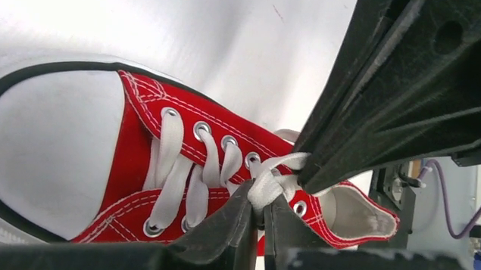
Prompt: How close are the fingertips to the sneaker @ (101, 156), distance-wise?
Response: About 67 millimetres

